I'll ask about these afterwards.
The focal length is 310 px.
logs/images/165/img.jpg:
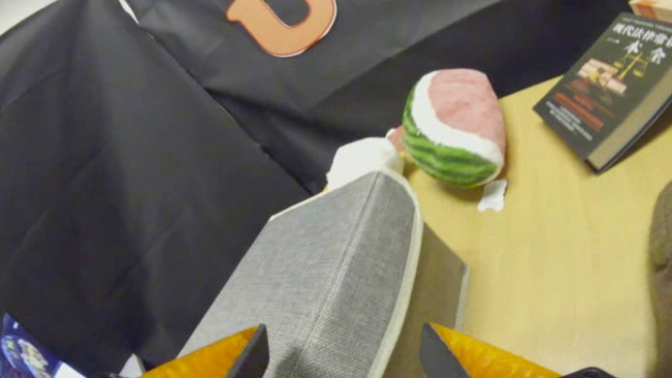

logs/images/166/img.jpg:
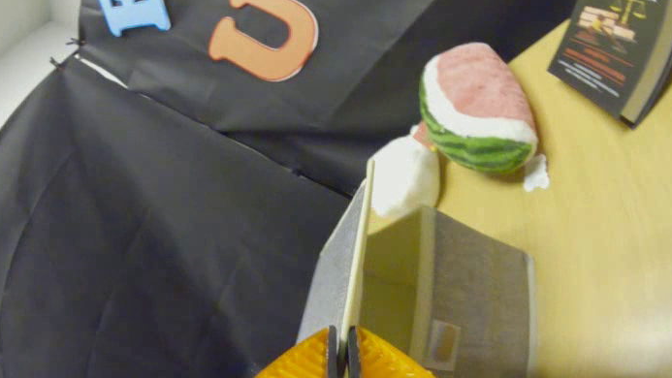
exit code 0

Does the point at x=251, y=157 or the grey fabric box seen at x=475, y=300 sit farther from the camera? point at x=251, y=157
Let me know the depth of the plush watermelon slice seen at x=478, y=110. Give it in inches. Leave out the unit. 13.6
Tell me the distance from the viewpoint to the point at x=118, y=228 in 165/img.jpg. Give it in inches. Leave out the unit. 30.4
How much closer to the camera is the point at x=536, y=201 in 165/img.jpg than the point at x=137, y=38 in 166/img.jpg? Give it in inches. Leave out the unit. 20.6
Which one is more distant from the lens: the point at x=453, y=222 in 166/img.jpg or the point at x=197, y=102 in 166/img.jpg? point at x=197, y=102 in 166/img.jpg
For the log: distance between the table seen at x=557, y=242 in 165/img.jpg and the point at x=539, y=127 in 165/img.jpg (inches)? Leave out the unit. 10.2
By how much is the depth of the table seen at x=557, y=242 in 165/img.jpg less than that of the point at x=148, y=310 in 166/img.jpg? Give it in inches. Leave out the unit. 20.3
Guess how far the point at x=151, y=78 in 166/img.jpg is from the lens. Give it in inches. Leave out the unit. 37.6
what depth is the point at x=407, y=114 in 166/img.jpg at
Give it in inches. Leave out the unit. 30.6
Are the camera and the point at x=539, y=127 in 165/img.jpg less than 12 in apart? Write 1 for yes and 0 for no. 0
